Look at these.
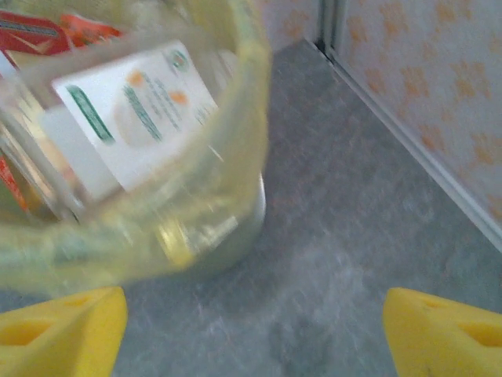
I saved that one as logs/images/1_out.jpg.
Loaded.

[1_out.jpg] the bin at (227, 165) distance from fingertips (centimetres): 8.3
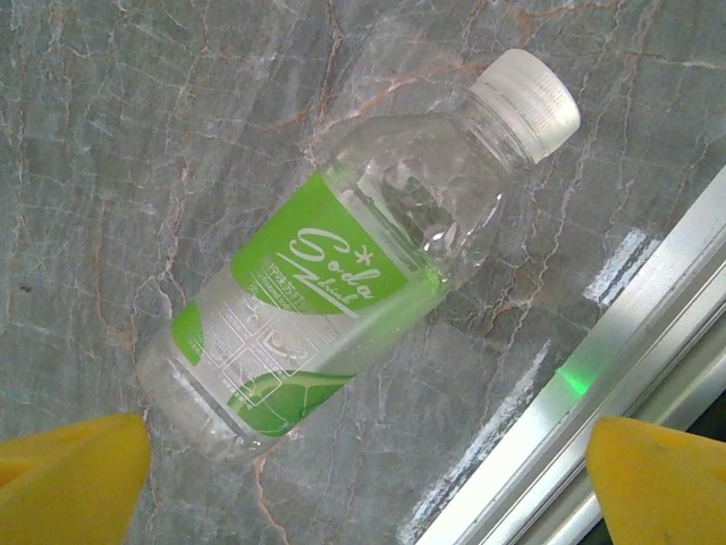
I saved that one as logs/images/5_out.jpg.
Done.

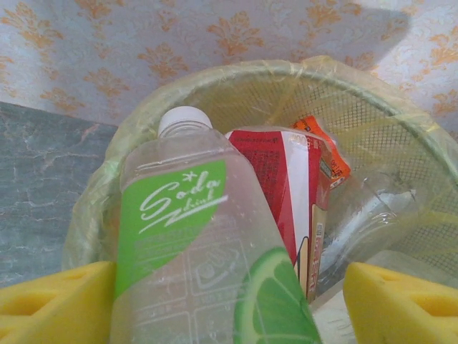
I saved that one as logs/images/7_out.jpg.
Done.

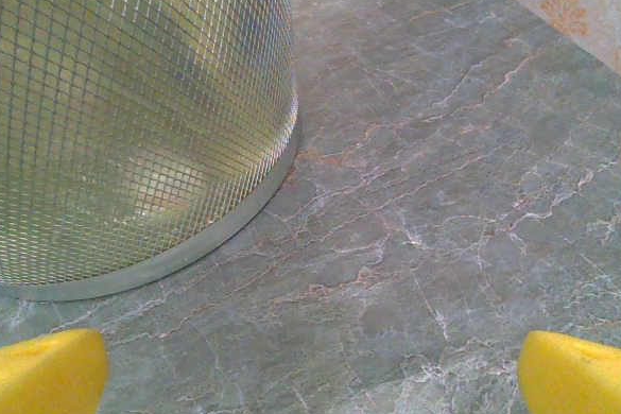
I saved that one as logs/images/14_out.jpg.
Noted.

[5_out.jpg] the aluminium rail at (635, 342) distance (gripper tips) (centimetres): 12.5
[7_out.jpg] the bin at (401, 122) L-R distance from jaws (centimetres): 12.5 right
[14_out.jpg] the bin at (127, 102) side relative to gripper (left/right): left
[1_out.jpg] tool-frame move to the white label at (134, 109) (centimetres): 6.5 left, 3.7 up, 9.9 forward
